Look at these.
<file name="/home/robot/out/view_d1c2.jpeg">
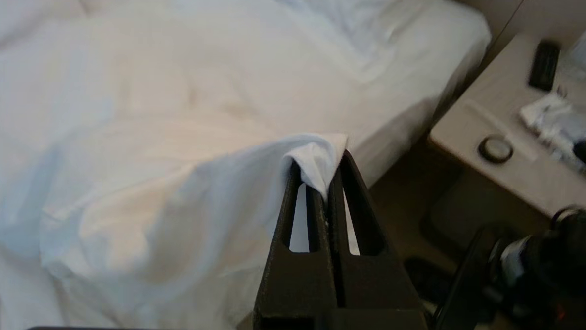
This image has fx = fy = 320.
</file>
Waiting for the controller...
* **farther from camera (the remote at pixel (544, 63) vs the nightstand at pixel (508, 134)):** the remote
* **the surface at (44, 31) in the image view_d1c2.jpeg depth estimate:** 17.8 in
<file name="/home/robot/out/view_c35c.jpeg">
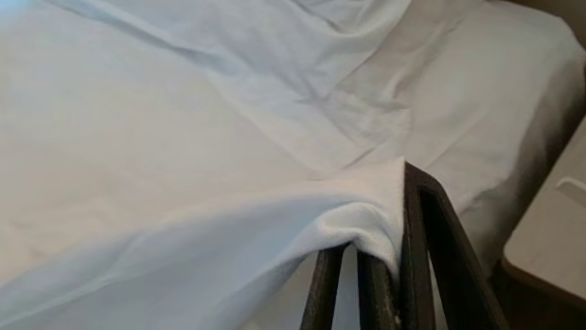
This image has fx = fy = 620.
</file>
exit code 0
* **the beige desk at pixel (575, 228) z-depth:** 25.2 in
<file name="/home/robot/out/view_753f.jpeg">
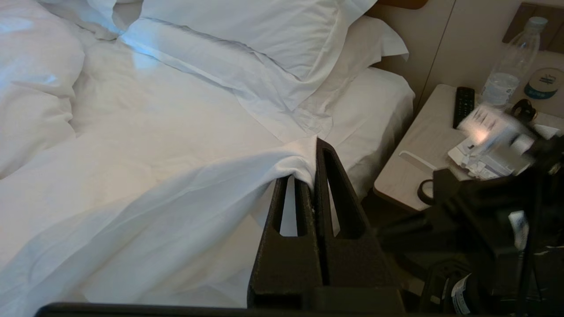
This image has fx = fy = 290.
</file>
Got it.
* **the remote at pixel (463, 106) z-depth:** 30.7 in
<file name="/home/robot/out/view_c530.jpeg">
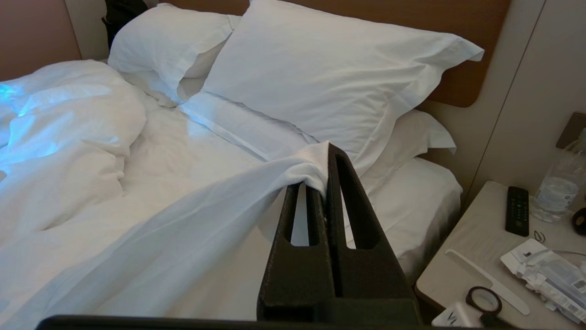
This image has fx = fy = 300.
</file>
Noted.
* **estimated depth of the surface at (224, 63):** 39.5 in
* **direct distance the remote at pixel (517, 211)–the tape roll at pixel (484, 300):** 12.2 in
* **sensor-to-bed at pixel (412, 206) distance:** 28.0 in
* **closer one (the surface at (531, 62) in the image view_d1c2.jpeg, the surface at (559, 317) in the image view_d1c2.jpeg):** the surface at (559, 317) in the image view_d1c2.jpeg
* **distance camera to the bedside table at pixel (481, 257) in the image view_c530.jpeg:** 25.7 in
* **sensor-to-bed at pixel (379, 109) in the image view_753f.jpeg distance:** 28.5 in
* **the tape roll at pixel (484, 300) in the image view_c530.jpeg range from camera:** 22.0 in
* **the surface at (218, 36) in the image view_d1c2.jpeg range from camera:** 25.4 in
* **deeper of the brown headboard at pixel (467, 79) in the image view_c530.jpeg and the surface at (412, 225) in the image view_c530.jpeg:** the brown headboard at pixel (467, 79) in the image view_c530.jpeg
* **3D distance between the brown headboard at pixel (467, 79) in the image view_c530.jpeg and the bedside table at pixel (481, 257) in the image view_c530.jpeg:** 18.1 in
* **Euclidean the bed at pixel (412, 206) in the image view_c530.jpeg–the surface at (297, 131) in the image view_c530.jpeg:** 13.7 in
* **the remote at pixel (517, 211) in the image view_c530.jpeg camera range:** 29.4 in
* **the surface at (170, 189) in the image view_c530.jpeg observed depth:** 30.6 in
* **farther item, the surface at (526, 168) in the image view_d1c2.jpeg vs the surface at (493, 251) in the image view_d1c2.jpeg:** the surface at (526, 168) in the image view_d1c2.jpeg
